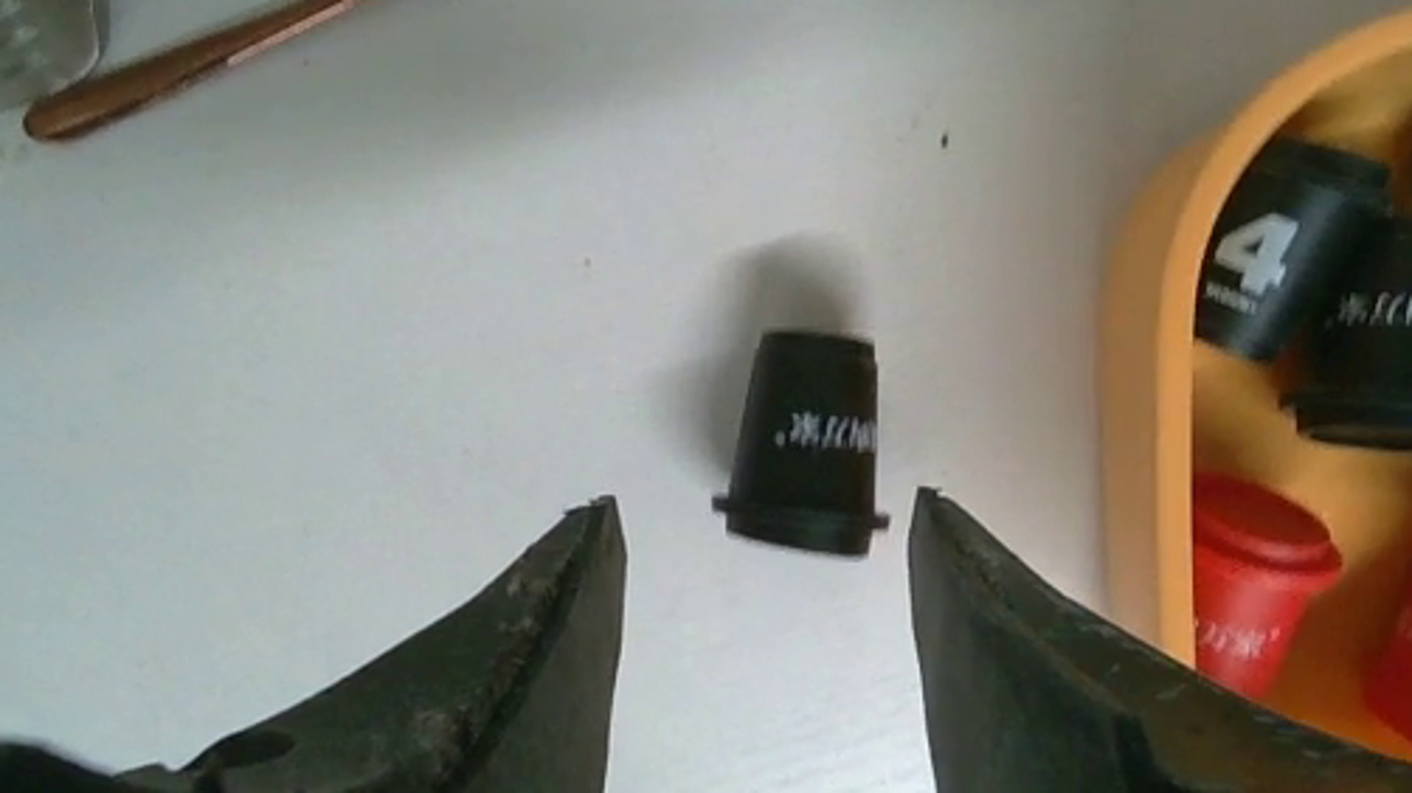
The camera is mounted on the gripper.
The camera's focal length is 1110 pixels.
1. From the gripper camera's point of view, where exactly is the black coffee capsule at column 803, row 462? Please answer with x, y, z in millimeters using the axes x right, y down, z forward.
[20, 21, 214]
